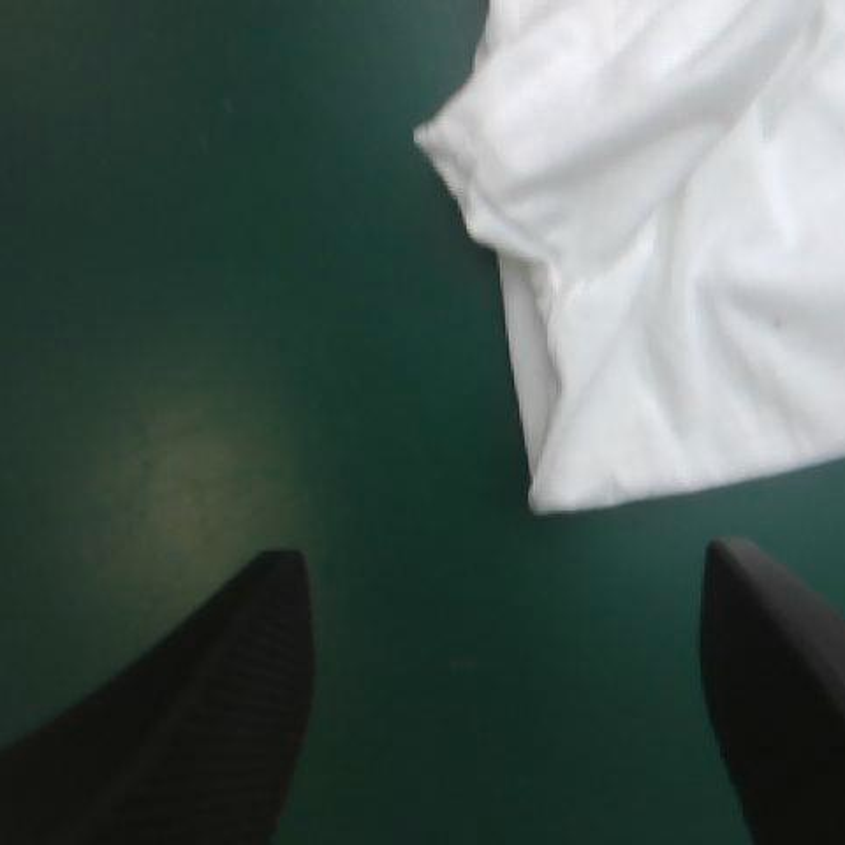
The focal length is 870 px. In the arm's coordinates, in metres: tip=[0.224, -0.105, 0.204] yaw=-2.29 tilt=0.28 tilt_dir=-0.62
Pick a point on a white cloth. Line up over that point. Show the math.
White cloth: pixel (773, 220)
Spot straight below the gripper: (516, 446)
Gap right in the image ≈ 0.073 m
Gap up in the image ≈ 0.062 m
Image right, in the arm's axes = (cos(yaw), sin(yaw)) = (cos(-2.29), sin(-2.29)) = (-0.659, -0.752)
Image up, in the arm's axes = (-sin(yaw), cos(yaw)) = (0.752, -0.659)
Move = gap right × image right + gap up × image up = 0.073 × (-0.659, -0.752) + 0.062 × (0.752, -0.659) = (-0.001, -0.096) m
Goal = tip + move = (0.224, -0.105) + (-0.001, -0.096) = (0.223, -0.201) m
Length of the move = √((-0.001)² + (-0.096)²) = 0.096 m
Lined up before moving (within 0.02 m)? 0.096 ≥ 0.02, so no
